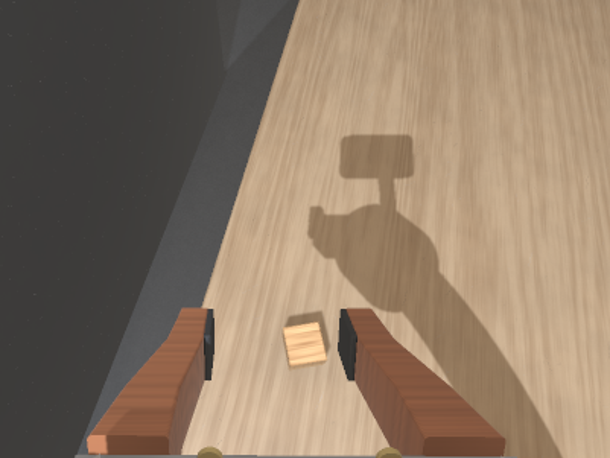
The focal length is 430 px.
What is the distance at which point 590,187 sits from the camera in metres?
0.578

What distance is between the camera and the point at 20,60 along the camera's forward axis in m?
0.527

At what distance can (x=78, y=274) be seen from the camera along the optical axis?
83.8cm

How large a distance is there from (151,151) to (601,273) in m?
0.914

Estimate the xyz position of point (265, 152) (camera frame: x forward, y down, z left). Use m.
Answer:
(0.564, -0.102, 0.054)

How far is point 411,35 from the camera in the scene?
2.203 ft

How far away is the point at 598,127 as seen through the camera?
61.9 centimetres

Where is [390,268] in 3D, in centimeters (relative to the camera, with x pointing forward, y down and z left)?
(51.3, 4.2, -9.2)

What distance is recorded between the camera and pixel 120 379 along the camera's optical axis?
1.128 meters

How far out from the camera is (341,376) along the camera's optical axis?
462mm

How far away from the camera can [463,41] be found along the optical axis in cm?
67.2

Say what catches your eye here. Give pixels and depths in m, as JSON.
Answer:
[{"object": "cube", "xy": [303, 346], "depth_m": 0.435}]
